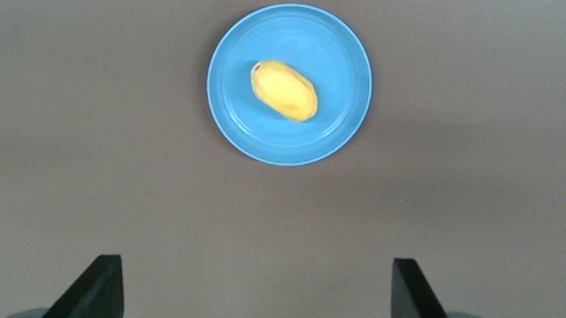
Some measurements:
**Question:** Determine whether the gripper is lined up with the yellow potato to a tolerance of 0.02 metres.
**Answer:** No.

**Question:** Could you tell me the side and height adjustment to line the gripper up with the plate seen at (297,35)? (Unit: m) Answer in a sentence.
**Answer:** For a straight-on approach to the plate, shift the end effector 0.022 metres to the right and 0.094 metres up.

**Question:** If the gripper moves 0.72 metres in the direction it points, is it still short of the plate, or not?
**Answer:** No.

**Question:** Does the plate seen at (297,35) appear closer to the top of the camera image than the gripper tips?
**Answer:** Yes.

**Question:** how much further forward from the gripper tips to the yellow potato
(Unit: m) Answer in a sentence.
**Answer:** Looking down the gripper's axis, the fingertips are behind the yellow potato by 0.358 metres.

